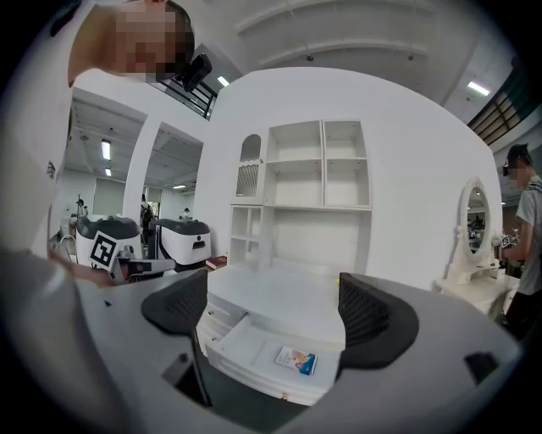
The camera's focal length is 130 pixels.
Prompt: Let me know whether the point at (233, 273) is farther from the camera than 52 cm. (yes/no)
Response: yes

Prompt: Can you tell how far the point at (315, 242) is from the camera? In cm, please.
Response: ~99.9 cm

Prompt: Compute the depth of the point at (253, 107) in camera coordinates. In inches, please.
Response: ~54.9 in

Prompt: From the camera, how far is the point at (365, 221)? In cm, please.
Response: ~73.2 cm

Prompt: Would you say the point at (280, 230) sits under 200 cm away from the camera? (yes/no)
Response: yes

